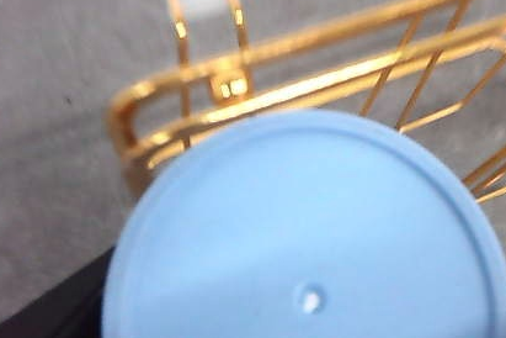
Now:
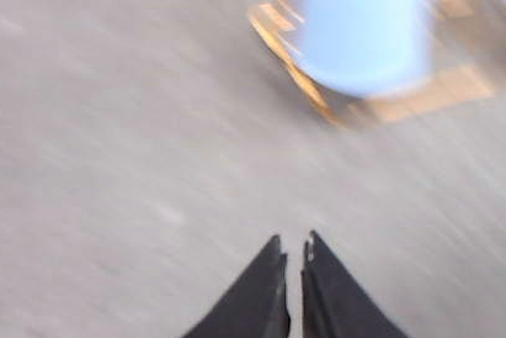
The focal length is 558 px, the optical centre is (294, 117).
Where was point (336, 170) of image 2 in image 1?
out of view
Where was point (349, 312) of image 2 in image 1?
on the gripper
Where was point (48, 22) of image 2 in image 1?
out of view
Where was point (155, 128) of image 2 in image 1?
out of view
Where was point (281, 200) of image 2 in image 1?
out of view
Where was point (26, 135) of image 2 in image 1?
out of view
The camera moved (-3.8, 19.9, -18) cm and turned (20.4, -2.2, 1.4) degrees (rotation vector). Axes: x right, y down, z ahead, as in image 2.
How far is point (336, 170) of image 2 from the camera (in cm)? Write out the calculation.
Match in image 1: out of view, so can't triangulate
Depth ≈ 33.4 cm
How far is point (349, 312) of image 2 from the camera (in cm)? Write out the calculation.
Match in image 1: it moves with the camera, so can't triangulate
Depth ≈ 9.1 cm
